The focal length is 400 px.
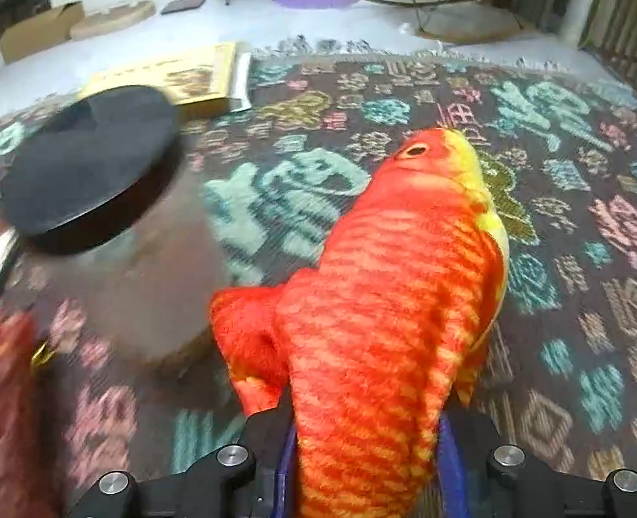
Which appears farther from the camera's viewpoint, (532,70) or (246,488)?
(532,70)

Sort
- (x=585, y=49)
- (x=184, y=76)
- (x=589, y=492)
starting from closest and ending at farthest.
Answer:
(x=589, y=492), (x=184, y=76), (x=585, y=49)

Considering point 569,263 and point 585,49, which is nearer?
point 569,263

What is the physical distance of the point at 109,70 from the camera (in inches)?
14.27

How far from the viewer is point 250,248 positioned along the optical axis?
0.238 m

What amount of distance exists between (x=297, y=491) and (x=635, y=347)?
225 mm

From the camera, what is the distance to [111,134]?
0.119 metres

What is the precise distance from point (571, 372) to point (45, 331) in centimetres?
31.2

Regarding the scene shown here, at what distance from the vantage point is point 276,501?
6.5cm

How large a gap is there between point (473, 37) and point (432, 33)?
19.7 centimetres

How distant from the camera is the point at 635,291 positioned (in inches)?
8.26

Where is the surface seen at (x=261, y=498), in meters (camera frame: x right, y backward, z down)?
(-0.012, -0.066, 0.044)

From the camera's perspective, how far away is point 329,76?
1.170 ft

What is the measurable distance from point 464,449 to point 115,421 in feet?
0.581

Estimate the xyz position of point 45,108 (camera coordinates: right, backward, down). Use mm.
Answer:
(-325, -372, -176)

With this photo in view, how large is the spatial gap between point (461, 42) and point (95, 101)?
5.912 feet

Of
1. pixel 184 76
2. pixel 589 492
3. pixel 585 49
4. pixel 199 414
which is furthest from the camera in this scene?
pixel 585 49

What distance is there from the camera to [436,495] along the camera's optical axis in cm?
15.4

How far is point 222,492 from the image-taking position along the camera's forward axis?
0.064 m

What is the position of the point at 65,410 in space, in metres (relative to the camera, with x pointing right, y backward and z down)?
(-0.142, -0.181, 0.080)

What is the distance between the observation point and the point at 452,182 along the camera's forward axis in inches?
4.37

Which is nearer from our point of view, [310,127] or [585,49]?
[310,127]

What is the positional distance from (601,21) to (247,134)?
2266mm
